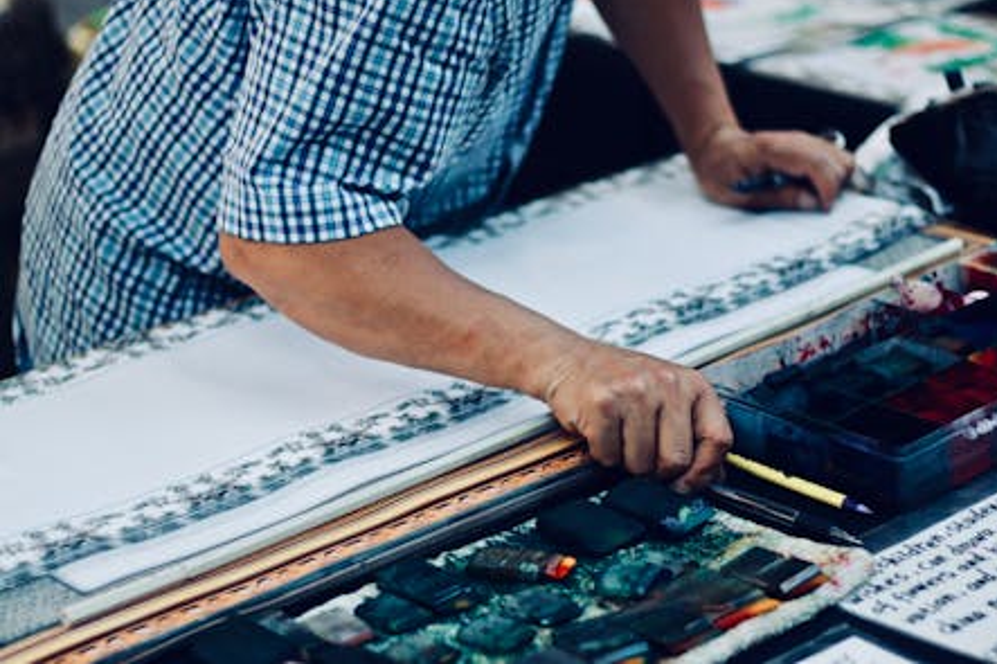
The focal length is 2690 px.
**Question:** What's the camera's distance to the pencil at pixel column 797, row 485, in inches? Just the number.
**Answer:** 58.2

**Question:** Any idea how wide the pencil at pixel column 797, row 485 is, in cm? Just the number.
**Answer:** 0.8

